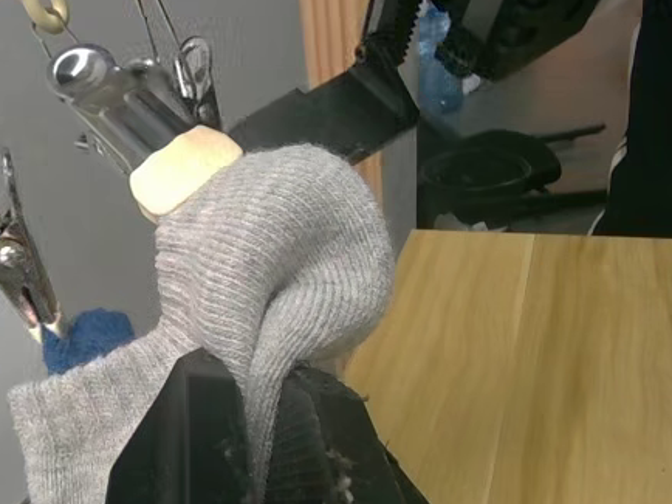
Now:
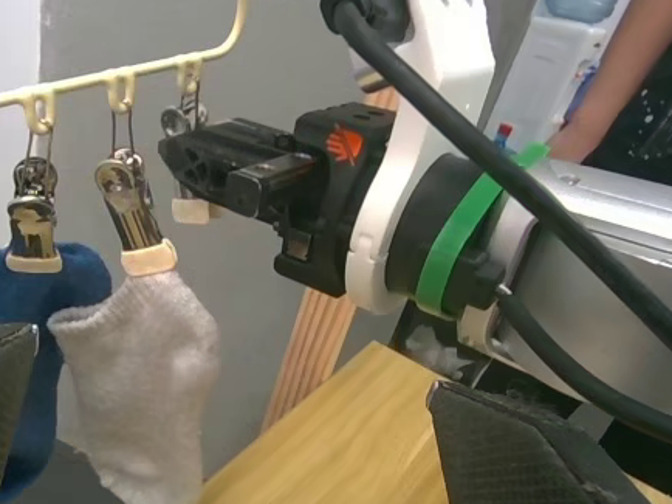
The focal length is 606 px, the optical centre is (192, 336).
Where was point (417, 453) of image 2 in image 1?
[519, 317]
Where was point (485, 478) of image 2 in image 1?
on the gripper
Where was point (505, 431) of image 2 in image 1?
on the gripper
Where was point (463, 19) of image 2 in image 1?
out of view
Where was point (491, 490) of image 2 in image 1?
on the gripper
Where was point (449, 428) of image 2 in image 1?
on the gripper
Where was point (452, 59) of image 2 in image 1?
out of view
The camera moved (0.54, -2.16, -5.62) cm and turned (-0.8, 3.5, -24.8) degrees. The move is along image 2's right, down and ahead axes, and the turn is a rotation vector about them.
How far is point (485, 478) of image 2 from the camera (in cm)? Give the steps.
In image 1: it moves with the camera, so can't triangulate
Estimated depth ~ 8.6 cm
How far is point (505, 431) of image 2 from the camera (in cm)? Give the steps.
In image 1: it moves with the camera, so can't triangulate
Estimated depth ~ 8.3 cm
